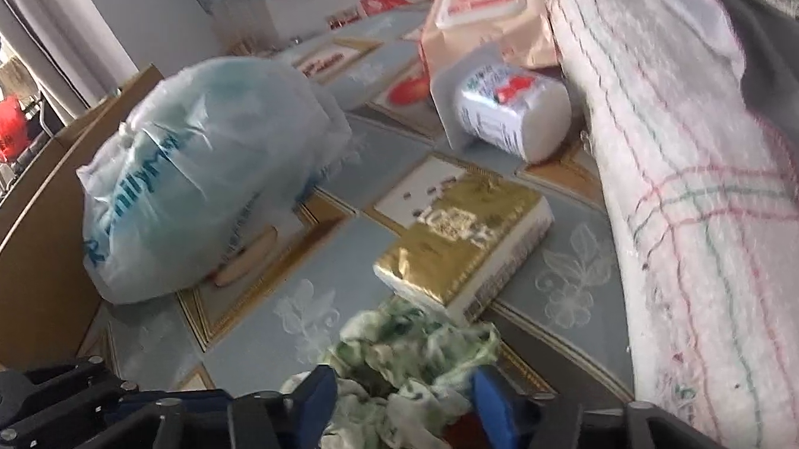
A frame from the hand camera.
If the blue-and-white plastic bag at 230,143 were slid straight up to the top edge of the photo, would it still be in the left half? Yes.
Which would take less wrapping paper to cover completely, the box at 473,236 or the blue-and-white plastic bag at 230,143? The box.
